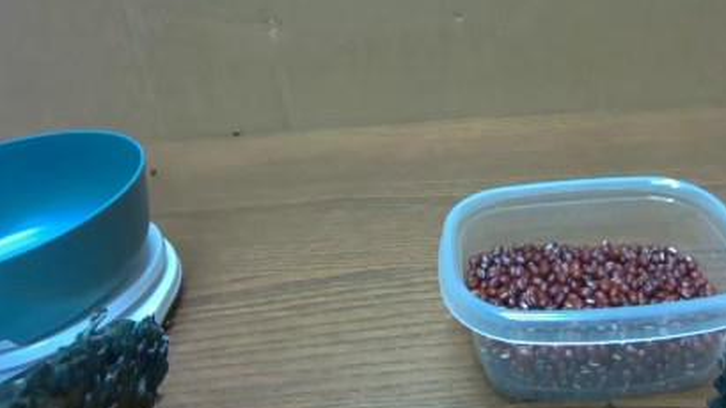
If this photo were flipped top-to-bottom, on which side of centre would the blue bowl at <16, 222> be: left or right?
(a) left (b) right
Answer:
(a) left
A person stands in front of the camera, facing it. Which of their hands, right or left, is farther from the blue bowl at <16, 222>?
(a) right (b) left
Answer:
(b) left
